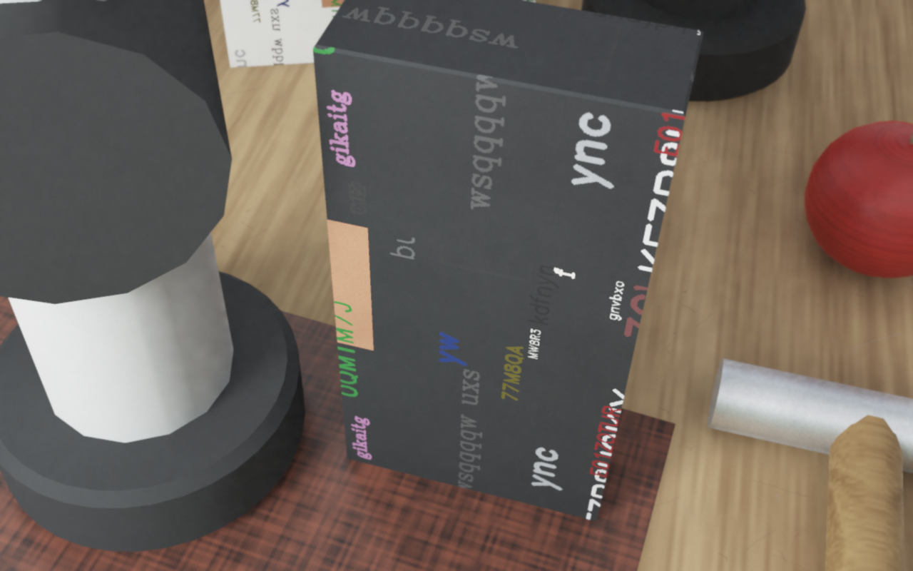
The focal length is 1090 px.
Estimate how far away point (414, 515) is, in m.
0.385
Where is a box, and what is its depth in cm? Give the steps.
Pixel: (494, 232)
Opposite edges: (326, 205), (650, 276)
Span in the image = sqrt((650 - 326)^2 + (276 - 205)^2) = 332 px
Physical span: about 9.3 cm
Distance from the camera = focal length * physical span / span in the image = 1090 * 9.3 / 332 = 30.5 cm
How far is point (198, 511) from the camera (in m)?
0.361
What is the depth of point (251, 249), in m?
0.475
